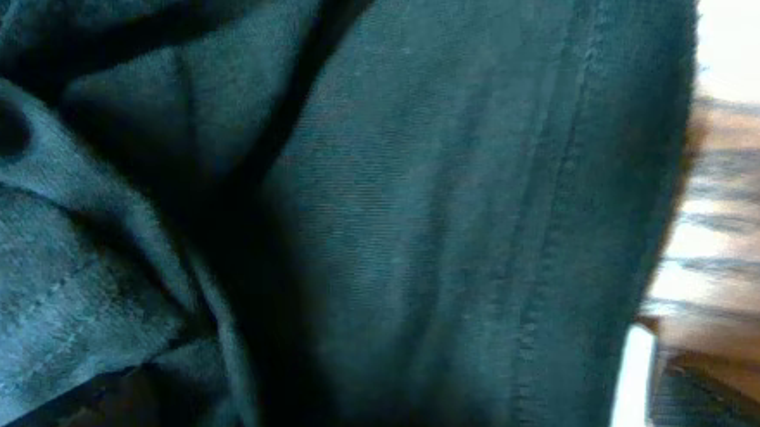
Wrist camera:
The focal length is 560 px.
1. Left/right offset of the black garment at pixel (273,111) with respect to the end effector, in centimetres?
About 2.7 centimeters left, I think.
2. How far must I push the gripper forward so the fingertips line up with the black garment at pixel (273,111), in centimetres?
Approx. 4.0 centimeters.
